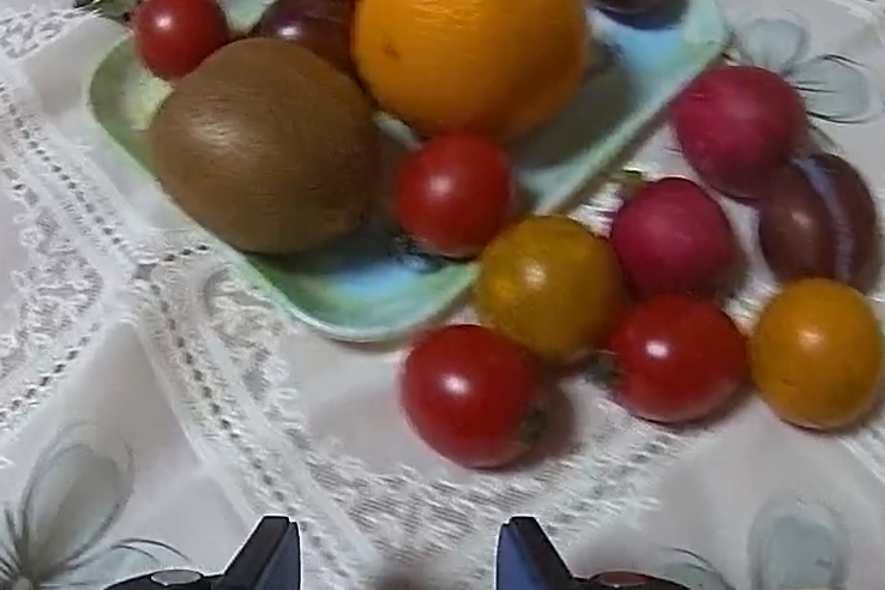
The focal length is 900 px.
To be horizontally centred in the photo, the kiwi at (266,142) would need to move right.
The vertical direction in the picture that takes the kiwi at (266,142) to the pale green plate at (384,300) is down.
